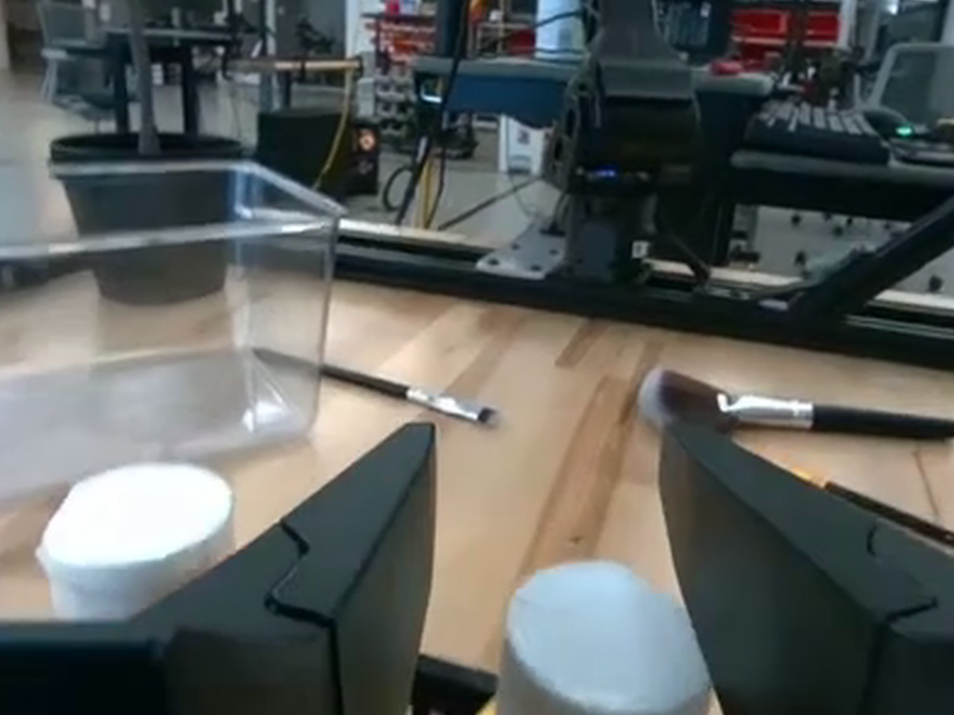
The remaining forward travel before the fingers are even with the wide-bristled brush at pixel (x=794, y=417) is 24 cm.
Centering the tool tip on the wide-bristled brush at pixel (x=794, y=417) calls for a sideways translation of 14 cm right.
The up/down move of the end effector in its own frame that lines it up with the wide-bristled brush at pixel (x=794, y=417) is 12 cm down.
